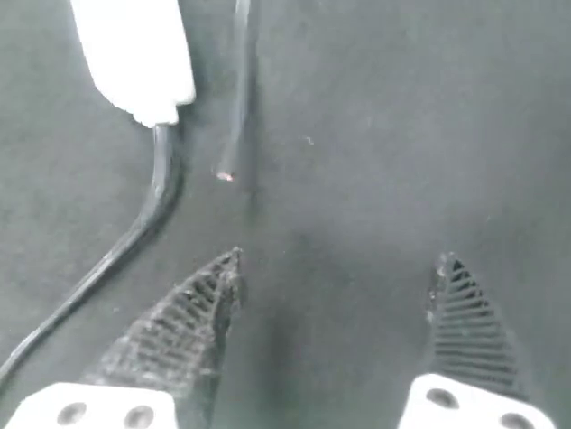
How far is the spot at pixel [411, 53] to the spot at pixel [504, 268], in centimeters?
approx. 9 centimetres
How far is the spot at pixel [471, 93] to the spot at pixel [341, 230], in centimeters?
approx. 7 centimetres
How far is the spot at pixel [507, 23] to the spot at pixel [19, 37], in centimeters?
approx. 19 centimetres
Depth reading at the spot at pixel [504, 268], in centimeters?
approx. 16 centimetres
Need depth of the spot at pixel [507, 23] from the camera. [centimeters]
approx. 16 centimetres
